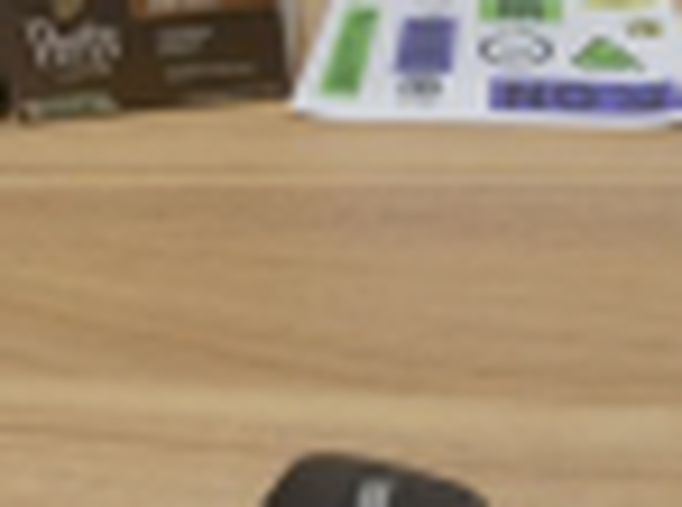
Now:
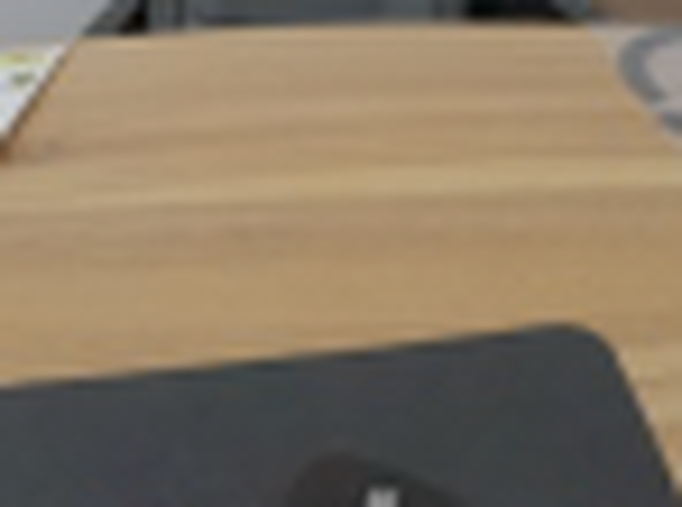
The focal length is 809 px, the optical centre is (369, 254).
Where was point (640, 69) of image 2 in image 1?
out of view
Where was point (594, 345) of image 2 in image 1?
out of view
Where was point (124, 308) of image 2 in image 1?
out of view
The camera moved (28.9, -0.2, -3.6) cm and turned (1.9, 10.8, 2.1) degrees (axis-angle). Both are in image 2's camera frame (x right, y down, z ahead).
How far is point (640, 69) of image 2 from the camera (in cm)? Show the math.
In image 1: out of view, so can't triangulate
Depth ≈ 49.9 cm
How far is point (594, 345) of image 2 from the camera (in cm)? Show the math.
In image 1: out of view, so can't triangulate
Depth ≈ 31.4 cm
